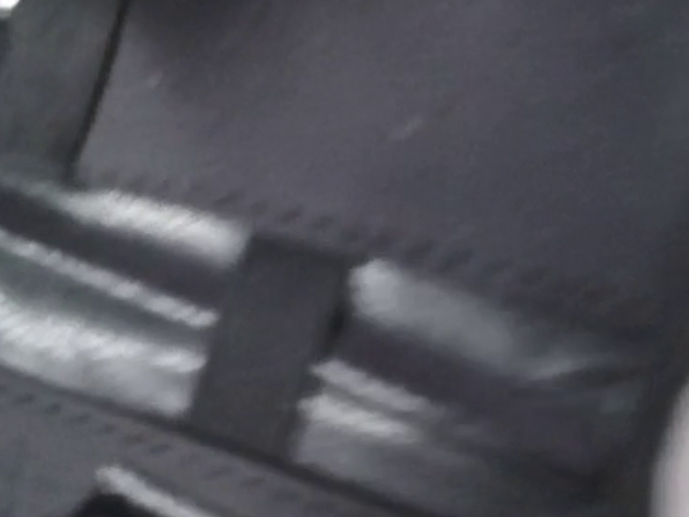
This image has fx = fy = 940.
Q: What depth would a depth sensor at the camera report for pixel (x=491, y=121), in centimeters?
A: 13.2 cm.
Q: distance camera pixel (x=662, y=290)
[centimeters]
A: 12.3 cm.
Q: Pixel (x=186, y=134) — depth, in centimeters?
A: 14.8 cm.
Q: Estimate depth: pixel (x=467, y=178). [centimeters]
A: 13.2 cm.
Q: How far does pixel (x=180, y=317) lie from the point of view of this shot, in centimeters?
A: 14.4 cm.
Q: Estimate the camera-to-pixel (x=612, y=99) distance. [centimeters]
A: 12.8 cm.
